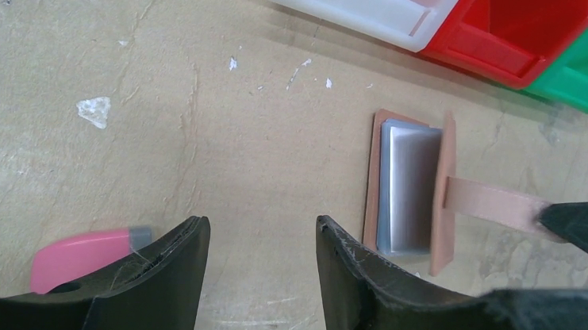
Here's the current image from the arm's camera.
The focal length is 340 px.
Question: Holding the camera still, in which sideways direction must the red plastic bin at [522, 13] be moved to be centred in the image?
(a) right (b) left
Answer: b

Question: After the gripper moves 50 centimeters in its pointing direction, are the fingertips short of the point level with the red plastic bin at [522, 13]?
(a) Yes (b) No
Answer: b

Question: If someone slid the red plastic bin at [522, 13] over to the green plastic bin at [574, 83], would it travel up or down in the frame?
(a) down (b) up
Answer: a

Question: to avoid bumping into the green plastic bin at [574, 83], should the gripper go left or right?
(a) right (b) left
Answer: b

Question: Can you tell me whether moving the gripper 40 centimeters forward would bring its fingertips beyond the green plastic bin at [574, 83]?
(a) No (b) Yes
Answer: b

